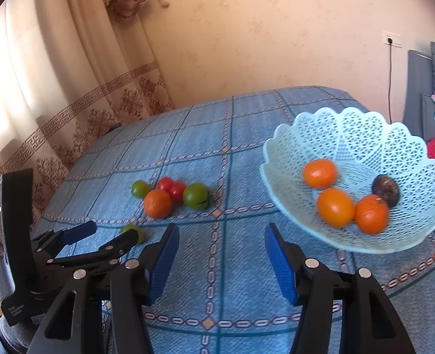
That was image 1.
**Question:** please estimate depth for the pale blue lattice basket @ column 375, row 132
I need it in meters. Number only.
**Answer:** 0.187

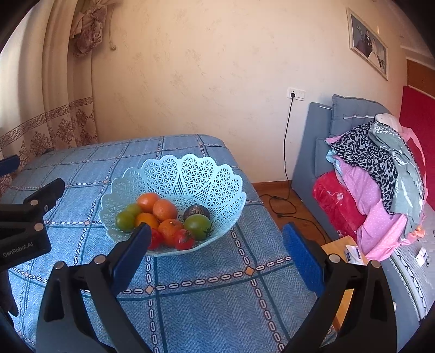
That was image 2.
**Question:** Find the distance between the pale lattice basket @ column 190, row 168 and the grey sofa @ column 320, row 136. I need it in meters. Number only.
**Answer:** 1.327

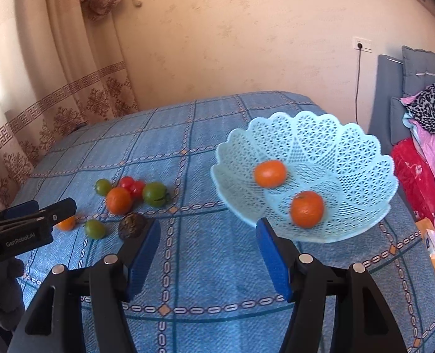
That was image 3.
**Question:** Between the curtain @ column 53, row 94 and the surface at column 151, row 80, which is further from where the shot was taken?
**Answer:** surface at column 151, row 80

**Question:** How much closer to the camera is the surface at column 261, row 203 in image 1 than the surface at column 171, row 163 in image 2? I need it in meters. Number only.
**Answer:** 0.102

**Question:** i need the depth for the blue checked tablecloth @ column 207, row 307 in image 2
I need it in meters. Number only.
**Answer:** 0.141

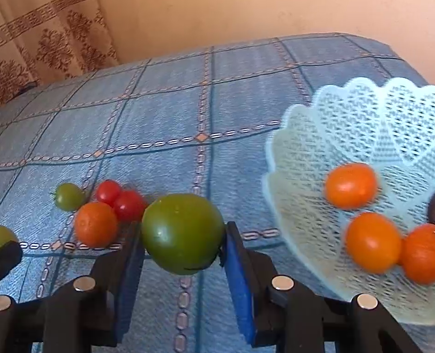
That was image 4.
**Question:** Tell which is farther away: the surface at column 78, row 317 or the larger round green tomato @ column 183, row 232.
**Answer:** larger round green tomato @ column 183, row 232

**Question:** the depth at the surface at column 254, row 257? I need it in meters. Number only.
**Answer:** 0.096

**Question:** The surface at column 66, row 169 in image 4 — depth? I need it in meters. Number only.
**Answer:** 0.305

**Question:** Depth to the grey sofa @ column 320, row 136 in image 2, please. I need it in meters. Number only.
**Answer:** 1.186

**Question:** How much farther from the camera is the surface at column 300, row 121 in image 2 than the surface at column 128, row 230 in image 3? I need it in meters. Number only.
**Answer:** 1.053

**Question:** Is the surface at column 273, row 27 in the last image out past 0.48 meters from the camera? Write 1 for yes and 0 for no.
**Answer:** 1

